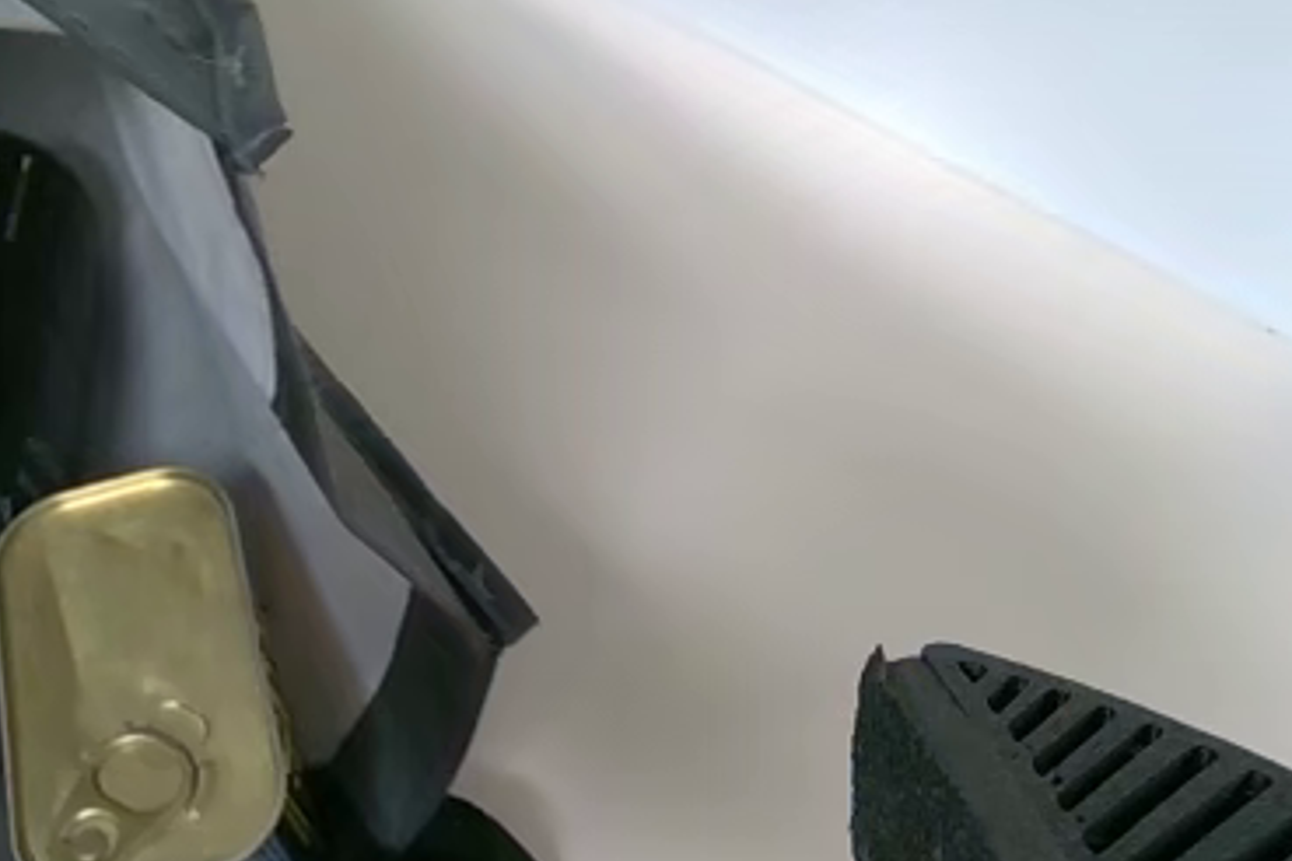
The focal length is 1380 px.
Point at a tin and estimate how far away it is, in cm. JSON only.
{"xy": [145, 754], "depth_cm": 28.1}
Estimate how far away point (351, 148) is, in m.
0.424
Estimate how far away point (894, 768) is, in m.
0.108
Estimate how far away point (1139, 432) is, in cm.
35.6
